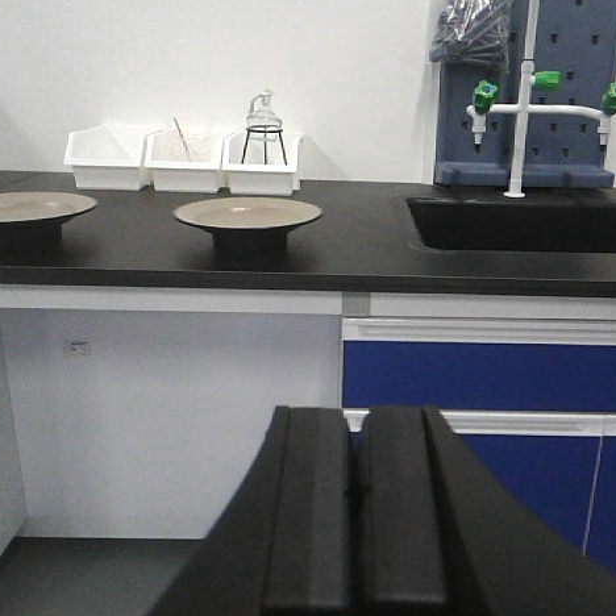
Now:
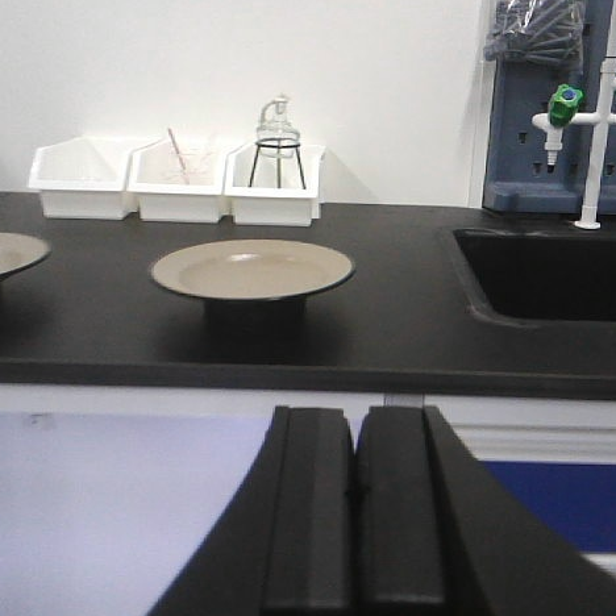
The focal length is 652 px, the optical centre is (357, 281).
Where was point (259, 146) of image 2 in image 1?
[249, 131]
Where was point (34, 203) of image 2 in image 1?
[68, 178]
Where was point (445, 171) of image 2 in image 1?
[403, 153]
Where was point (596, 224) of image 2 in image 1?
[522, 194]
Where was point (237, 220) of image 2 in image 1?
[232, 190]
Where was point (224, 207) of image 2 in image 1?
[221, 180]
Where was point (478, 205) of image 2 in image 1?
[430, 182]
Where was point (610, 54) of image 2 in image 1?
[527, 57]
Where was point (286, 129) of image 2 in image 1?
[270, 118]
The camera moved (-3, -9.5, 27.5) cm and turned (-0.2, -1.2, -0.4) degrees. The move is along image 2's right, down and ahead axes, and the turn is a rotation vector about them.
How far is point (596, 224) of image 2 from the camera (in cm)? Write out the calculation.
In image 1: (522, 194)
Lens distortion: small
With the camera's turn undone = (522, 194) rotated by (0.2, 1.2, 0.4) degrees = (537, 192)
Shift in x = 537 − 596 = -59 px
Pixels from centre = 537 − 357 = 180 px
Depth = (focal length × move right − pixels from centre × move ahead) / shift = (652 × (-3) − 180 × 27.5) / (-59) = (-1956 − 4950) / (-59) = -6906 / (-59) = 117.1 cm
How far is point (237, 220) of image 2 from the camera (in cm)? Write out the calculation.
In image 1: (232, 190)
Lens distortion: small
With the camera's turn undone = (232, 190) rotated by (0.2, 1.2, 0.4) degrees = (247, 187)
Shift in y = 187 − 220 = -33 px
Pixels from centre = 187 − 281 = -94 px
Depth = (focal length × move down − pixels from centre × move ahead) / shift = (652 × (-9.5) − (-94) × 27.5) / (-33) = (-6194 − (-2585)) / (-33) = -3609 / (-33) = 109.4 cm
